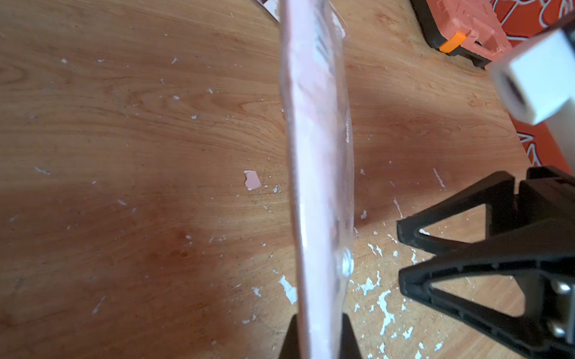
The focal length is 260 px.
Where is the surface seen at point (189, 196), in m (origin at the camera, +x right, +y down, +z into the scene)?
(-0.065, 0.011, 0.186)

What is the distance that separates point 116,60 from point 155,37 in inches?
1.42

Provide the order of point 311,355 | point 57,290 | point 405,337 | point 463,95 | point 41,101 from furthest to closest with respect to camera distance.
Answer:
point 463,95 > point 405,337 > point 41,101 > point 57,290 > point 311,355

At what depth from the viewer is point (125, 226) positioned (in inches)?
6.53

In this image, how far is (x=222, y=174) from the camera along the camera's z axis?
202 mm

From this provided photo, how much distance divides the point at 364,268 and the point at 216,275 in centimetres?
12.8

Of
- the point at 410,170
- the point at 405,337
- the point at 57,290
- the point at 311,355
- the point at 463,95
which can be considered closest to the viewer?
the point at 311,355

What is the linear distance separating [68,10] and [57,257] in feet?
0.508

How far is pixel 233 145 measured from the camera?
214 mm

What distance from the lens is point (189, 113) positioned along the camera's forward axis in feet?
0.680

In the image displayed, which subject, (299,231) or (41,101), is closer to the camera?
(299,231)

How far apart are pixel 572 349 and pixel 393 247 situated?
0.152 m

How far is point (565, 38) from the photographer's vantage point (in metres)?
0.091

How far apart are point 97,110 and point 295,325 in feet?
0.583

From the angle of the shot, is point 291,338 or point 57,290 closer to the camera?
point 291,338

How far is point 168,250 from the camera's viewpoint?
0.171 metres

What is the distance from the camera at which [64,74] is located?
0.593 ft

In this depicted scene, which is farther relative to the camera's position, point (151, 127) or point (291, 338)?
point (151, 127)

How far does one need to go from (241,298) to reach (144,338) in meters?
0.054

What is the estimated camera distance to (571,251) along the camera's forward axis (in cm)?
9.7

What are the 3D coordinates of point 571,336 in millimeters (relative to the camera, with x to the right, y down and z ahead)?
(127, 66, 101)

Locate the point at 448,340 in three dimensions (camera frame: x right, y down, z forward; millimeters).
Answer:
(162, 152, 242)

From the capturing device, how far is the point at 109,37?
201mm
